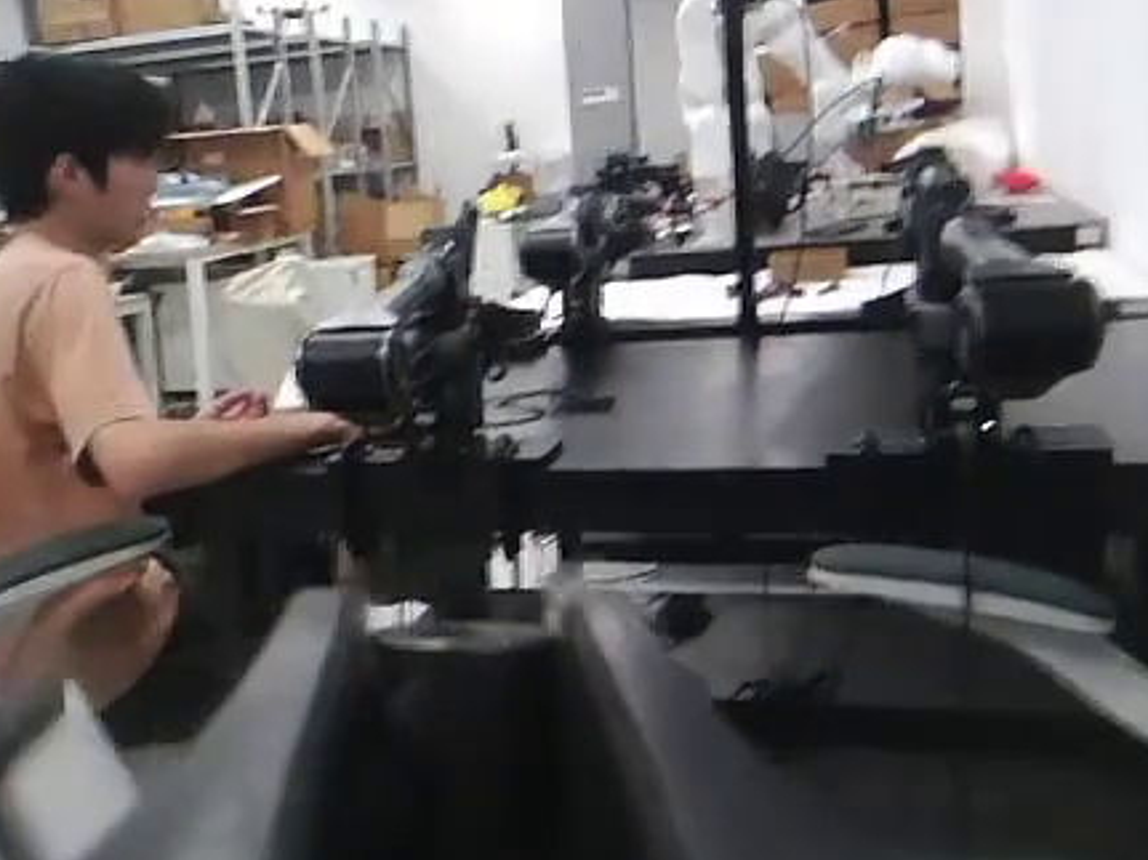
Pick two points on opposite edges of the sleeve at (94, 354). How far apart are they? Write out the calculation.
Real size ~ 10.6 cm
Edge pixels: (40, 376), (126, 342)
Apparent size = sqrt((126 - 40)**2 + (376 - 342)**2) = 92 px
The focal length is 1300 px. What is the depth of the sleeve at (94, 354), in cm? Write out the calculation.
Depth = focal length * real size / apparent size = 1300 * 10.6 / 92 = 149.8 cm
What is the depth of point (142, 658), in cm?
163.1
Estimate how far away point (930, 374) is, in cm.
124.8
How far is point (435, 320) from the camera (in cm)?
135.4
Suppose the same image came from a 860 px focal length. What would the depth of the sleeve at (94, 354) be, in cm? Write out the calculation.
Depth = focal length * real size / apparent size = 860 * 10.6 / 92 = 99.1 cm
